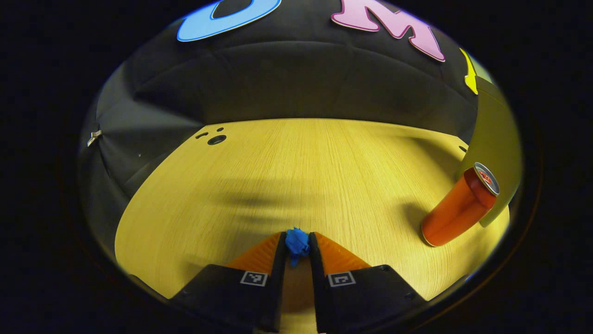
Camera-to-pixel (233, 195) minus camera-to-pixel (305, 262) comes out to 8 cm.
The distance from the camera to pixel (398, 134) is 36 cm.
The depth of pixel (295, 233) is 13 cm.
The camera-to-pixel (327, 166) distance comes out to 25 cm.
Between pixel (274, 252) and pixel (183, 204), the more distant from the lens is pixel (183, 204).
